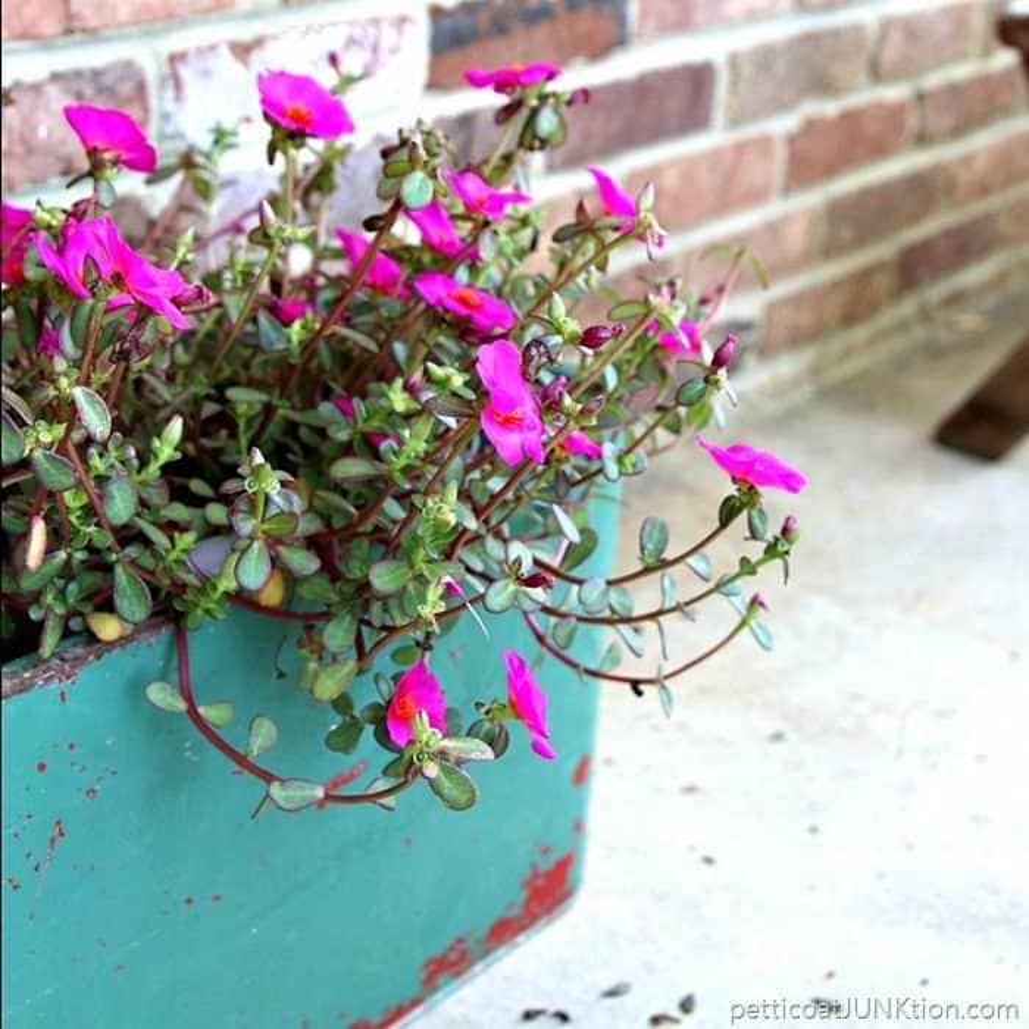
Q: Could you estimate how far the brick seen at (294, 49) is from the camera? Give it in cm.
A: 180.7 centimeters
